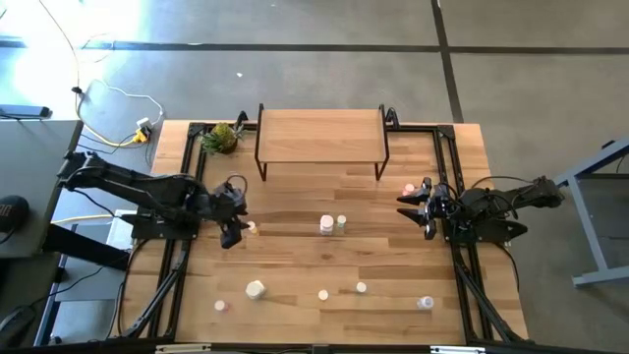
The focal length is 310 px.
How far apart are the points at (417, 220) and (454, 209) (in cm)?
10.1
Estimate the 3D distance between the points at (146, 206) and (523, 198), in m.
1.037
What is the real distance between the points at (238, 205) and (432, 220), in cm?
50.9
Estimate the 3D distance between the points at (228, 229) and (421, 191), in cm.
54.0
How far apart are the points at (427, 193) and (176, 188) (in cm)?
65.6
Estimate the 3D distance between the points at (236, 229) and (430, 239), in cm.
51.7
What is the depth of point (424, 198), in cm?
88.7
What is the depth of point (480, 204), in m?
0.767
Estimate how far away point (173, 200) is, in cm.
71.7
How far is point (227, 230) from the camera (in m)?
0.836
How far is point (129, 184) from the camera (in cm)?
71.1
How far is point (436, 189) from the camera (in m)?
0.818
